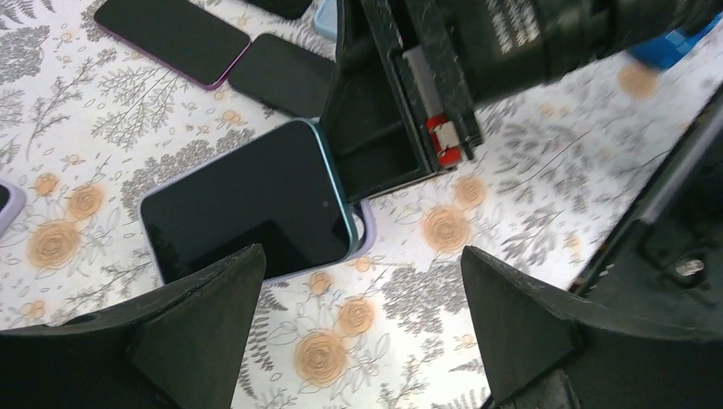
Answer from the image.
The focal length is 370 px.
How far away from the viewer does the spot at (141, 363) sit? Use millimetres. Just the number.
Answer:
71
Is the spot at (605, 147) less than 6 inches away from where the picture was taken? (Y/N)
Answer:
N
